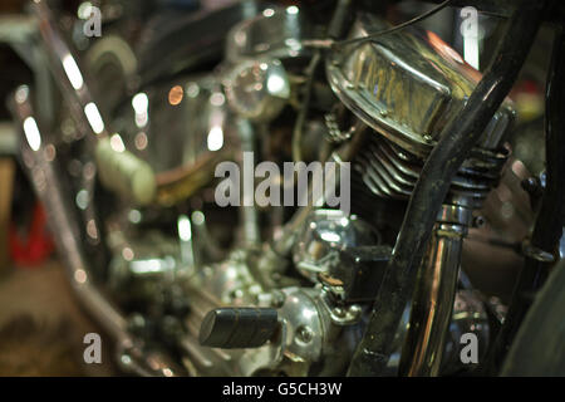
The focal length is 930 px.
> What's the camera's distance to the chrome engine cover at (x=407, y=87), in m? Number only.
0.873
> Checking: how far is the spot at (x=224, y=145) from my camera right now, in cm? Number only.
117.0
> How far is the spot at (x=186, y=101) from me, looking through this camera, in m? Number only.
1.308
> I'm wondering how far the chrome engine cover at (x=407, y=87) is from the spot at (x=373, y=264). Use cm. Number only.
17.1
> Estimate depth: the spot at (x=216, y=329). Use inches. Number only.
35.1
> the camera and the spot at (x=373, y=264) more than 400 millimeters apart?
Yes.
